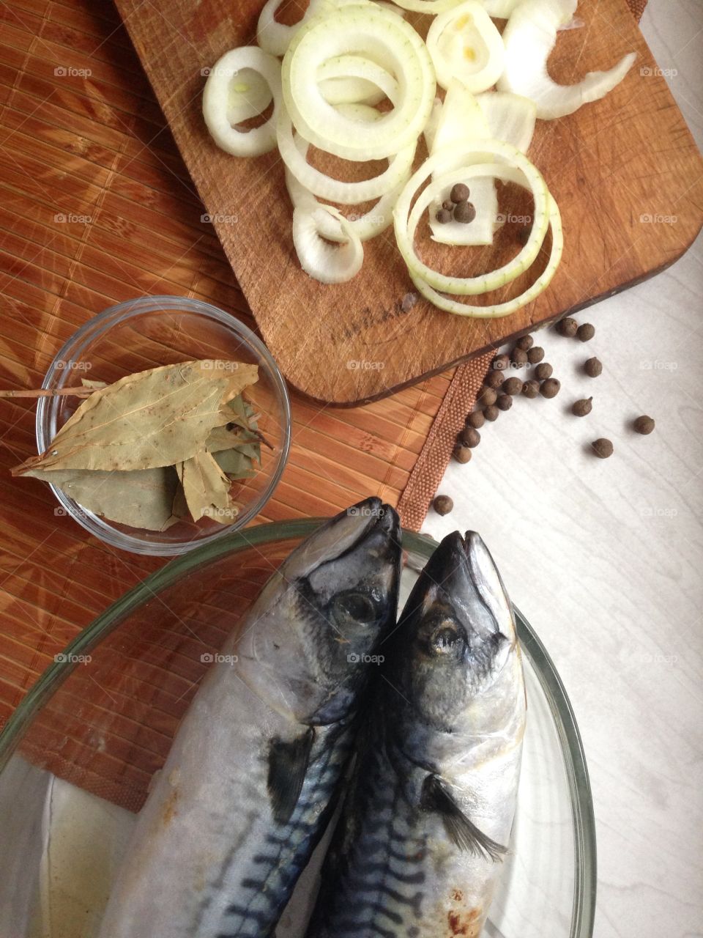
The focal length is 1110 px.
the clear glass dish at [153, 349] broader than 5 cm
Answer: Yes
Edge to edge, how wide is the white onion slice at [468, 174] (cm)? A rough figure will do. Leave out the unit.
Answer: 5
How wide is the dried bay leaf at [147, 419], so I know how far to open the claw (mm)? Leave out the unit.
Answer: 29
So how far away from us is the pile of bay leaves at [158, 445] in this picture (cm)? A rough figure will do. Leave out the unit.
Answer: 34
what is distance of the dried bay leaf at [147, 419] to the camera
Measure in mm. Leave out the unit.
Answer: 344
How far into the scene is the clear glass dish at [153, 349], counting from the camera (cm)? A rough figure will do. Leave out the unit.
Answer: 37
